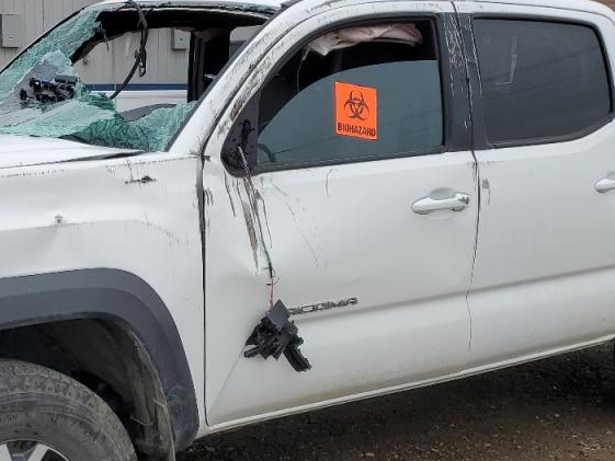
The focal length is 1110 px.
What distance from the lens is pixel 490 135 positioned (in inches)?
160

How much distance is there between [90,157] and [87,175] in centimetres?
10

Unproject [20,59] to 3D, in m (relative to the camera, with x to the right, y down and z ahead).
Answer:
(-1.17, -0.69, 4.48)

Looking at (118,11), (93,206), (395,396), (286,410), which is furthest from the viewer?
(395,396)

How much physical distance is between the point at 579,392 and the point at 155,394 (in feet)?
10.5

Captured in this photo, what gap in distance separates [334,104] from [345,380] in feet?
2.94

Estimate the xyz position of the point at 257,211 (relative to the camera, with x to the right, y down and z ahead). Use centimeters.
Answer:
(-15, -5, 333)

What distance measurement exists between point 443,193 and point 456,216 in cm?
10

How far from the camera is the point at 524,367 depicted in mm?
6154

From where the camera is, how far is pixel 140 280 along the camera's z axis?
9.97 ft

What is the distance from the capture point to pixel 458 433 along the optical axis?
503cm

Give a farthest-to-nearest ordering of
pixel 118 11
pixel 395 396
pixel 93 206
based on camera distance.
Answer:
pixel 395 396 → pixel 118 11 → pixel 93 206

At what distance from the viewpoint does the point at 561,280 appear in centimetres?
436

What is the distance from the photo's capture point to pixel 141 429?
3.26 metres

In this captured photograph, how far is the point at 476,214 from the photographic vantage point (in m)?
3.94

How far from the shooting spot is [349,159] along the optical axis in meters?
3.62

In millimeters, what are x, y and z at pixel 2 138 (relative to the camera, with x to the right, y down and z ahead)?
(-924, -282, 3322)

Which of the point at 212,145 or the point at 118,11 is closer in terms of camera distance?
the point at 212,145

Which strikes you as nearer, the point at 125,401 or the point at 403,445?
the point at 125,401

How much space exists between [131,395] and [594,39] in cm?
248

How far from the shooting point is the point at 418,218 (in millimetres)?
3751

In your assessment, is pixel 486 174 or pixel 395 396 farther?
pixel 395 396

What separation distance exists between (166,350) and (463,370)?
138 cm
